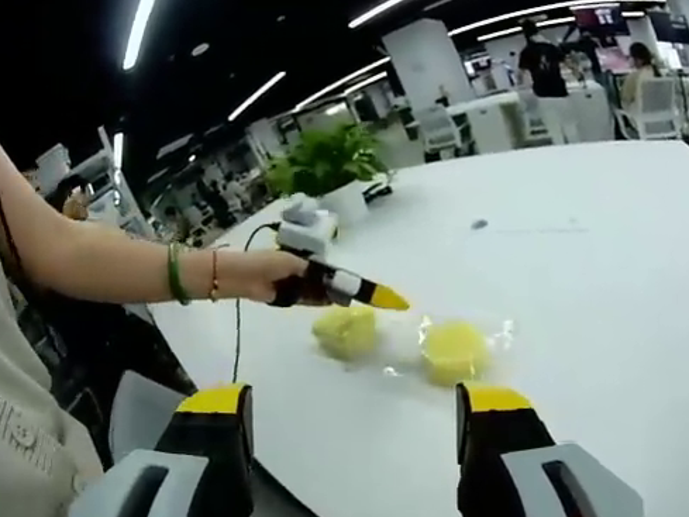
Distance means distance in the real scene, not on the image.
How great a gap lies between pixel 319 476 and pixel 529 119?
10.788 ft

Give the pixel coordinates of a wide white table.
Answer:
[633,262]

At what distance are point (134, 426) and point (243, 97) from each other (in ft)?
18.05

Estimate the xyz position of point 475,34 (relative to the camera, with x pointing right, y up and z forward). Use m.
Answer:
(2.410, 4.198, 3.985)

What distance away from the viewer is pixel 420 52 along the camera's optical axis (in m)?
4.23

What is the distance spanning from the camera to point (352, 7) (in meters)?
3.12

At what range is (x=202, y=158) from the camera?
4.85 meters

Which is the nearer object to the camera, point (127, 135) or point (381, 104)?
point (127, 135)

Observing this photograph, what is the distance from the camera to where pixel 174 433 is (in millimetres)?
69

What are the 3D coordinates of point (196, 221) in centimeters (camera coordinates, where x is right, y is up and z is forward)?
(-273.5, 67.2, 499.9)

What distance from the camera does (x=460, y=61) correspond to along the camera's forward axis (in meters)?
4.18

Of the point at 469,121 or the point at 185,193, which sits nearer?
the point at 469,121

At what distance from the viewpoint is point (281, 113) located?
4.95m

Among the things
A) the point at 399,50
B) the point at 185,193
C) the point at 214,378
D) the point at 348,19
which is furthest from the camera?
the point at 185,193

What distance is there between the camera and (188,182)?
190.59 inches

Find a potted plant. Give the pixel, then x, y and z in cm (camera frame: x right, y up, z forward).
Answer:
(327, 155), at (-4.9, 29.2, 81.0)

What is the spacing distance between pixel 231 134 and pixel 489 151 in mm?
4372

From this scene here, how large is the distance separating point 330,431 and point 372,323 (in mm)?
177

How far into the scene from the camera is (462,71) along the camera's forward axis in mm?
4236
